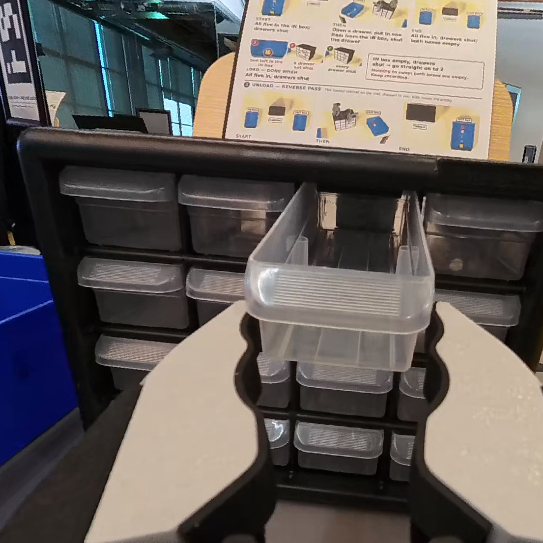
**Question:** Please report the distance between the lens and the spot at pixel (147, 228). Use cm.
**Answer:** 23.2

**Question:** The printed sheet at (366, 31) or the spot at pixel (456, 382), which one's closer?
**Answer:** spot at pixel (456, 382)

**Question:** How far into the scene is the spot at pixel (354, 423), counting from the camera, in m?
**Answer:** 0.225

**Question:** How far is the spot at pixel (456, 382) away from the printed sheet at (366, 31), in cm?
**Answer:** 49.8

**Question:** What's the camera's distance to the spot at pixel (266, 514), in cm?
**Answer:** 7.2

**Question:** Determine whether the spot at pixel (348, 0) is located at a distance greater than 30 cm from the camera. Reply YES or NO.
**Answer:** YES.

